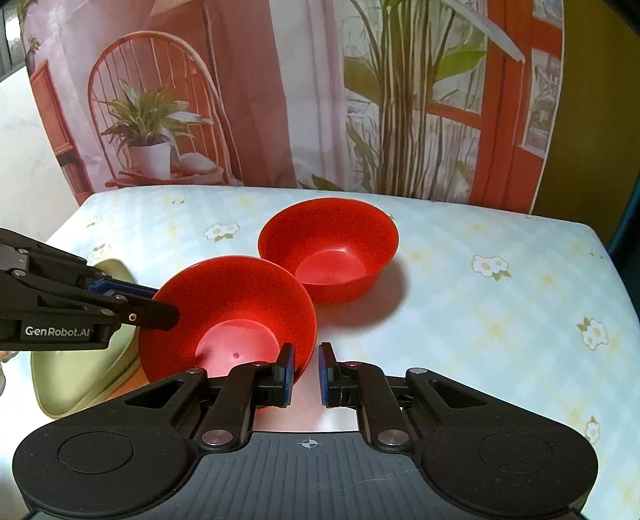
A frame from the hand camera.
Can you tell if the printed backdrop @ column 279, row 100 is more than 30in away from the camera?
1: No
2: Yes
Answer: 1
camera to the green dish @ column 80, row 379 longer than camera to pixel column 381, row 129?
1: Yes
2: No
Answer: 2
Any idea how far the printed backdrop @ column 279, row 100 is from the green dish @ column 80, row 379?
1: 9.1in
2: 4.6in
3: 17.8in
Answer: 3
